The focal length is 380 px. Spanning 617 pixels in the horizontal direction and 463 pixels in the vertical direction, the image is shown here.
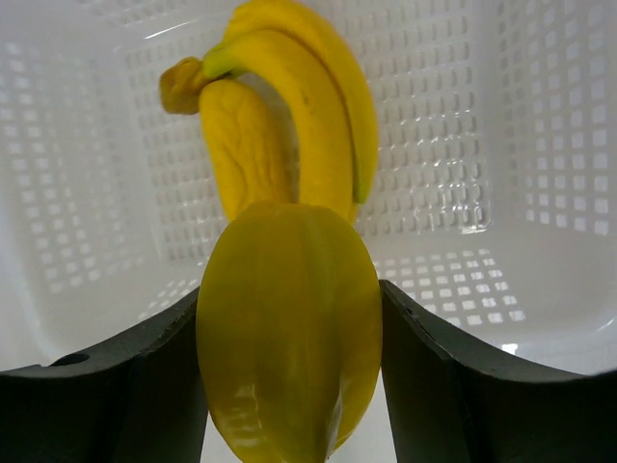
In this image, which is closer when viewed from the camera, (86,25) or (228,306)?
(228,306)

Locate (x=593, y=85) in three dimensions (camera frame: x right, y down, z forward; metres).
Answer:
(0.131, -0.069, 0.172)

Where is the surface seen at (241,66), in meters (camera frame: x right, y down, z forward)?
(-0.039, -0.098, 0.219)

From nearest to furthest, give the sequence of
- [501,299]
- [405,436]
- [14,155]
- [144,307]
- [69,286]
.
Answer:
[405,436] → [501,299] → [14,155] → [69,286] → [144,307]

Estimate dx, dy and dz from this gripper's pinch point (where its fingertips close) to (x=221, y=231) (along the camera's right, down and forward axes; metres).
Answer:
(-0.066, -0.022, 0.155)

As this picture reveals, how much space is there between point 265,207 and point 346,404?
64mm

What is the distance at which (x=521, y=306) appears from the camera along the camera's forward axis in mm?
194

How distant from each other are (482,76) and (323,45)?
113 mm

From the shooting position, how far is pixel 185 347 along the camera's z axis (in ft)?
0.322

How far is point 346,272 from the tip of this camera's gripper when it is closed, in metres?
0.038

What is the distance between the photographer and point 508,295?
0.203 m

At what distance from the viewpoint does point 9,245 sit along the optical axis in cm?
22.9

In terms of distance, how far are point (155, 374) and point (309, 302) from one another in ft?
0.136

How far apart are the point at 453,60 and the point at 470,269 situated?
0.450ft

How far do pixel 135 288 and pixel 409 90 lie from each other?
0.250 metres

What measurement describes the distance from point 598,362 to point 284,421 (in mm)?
155

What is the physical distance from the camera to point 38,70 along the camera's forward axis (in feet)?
0.803

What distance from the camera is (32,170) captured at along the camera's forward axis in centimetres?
24.0

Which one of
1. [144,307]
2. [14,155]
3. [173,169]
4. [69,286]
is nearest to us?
[14,155]

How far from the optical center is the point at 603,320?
16.8cm

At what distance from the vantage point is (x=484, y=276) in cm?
22.5

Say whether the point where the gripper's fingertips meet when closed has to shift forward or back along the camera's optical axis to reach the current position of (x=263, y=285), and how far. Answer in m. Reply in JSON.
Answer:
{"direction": "back", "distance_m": 0.046}

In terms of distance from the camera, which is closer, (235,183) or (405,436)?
(405,436)

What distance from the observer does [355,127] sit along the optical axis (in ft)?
0.696

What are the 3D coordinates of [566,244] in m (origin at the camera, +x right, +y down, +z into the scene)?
(0.139, 0.005, 0.201)

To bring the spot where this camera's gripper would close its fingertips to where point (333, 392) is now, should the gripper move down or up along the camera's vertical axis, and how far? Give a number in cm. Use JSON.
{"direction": "down", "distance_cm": 2.3}

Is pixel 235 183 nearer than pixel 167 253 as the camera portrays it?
Yes
